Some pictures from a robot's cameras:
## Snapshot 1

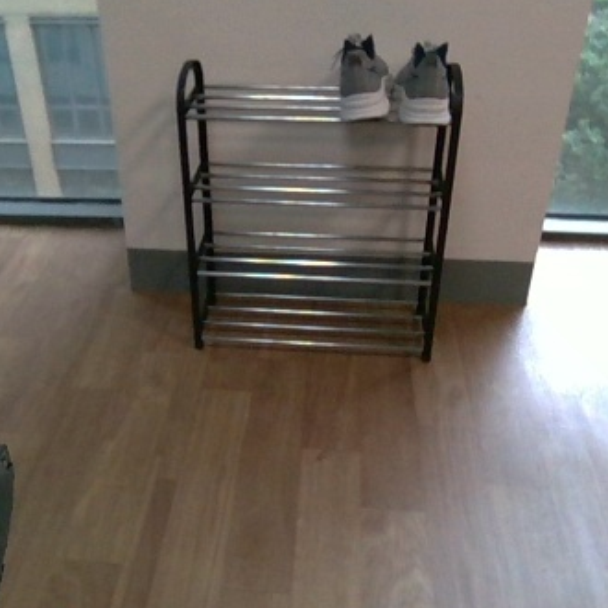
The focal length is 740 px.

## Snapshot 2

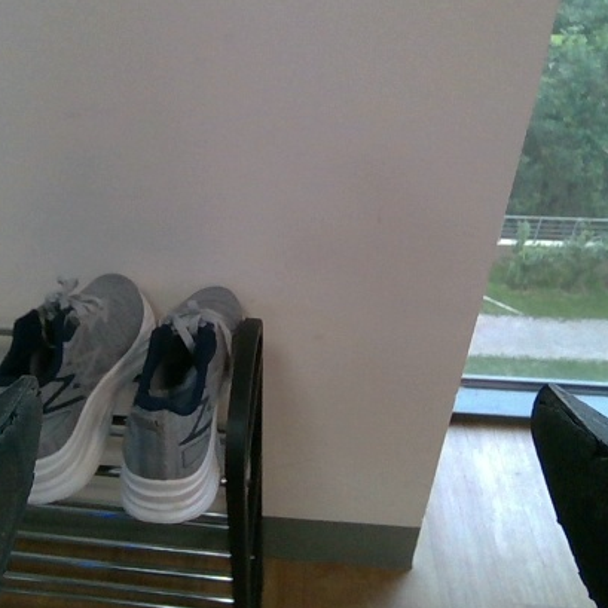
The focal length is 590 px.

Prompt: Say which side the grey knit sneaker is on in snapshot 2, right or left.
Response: Left.

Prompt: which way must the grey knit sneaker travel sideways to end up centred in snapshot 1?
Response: Left.

